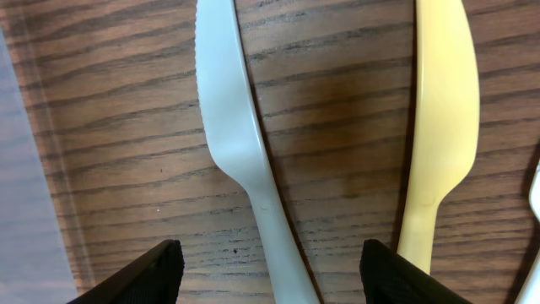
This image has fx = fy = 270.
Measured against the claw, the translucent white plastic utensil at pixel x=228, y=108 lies left.
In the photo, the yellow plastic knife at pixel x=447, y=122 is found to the right of the gripper.
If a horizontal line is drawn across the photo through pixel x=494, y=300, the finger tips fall above it.
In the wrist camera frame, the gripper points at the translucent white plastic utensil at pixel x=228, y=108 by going up.
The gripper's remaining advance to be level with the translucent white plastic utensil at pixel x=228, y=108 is 33 mm.
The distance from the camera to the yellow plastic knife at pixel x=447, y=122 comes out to 102 mm.
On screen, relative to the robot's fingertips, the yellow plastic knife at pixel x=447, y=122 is higher.
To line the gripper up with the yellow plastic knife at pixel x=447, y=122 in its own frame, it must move 39 mm up.
